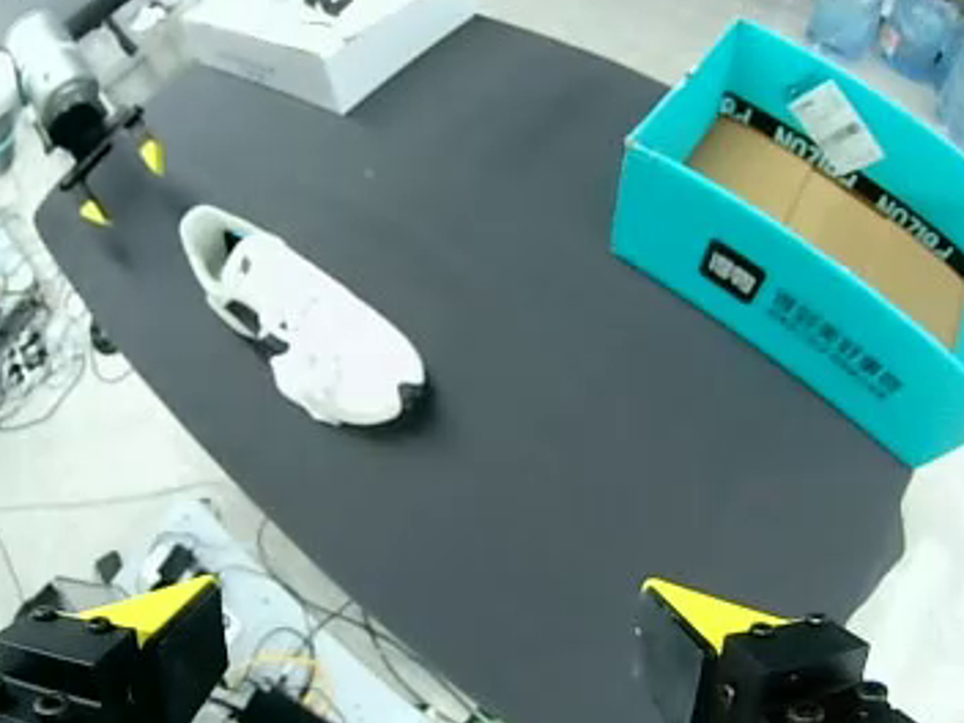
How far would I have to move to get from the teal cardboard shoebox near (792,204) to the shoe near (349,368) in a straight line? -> Best guess: 524 mm.
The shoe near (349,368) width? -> roughly 91 mm
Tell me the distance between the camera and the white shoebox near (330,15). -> 778 mm.
